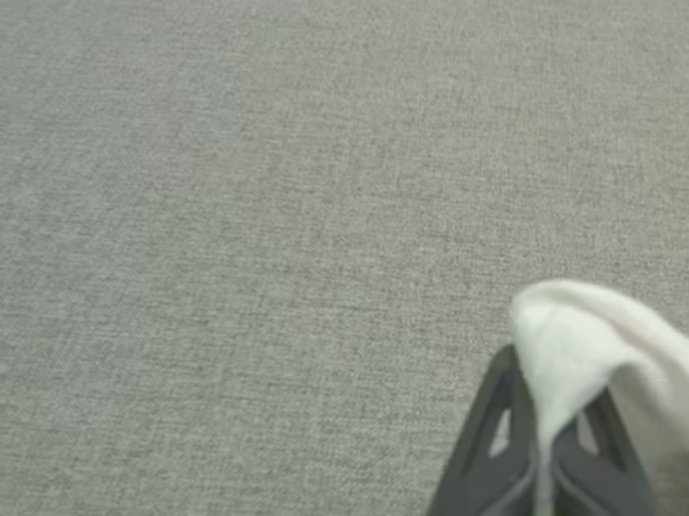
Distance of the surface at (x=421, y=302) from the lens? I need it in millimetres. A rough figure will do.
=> 188 millimeters
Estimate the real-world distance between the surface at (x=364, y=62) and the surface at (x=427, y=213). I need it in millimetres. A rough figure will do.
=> 88 millimeters
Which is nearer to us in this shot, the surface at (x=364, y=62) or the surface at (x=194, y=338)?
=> the surface at (x=194, y=338)
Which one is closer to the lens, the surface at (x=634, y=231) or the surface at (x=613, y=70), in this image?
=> the surface at (x=634, y=231)
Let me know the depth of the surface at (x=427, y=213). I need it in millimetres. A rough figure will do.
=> 212 millimeters
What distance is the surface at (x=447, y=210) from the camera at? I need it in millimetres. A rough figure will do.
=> 212 millimeters
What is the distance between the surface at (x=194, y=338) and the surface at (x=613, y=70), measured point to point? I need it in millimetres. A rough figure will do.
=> 185 millimeters
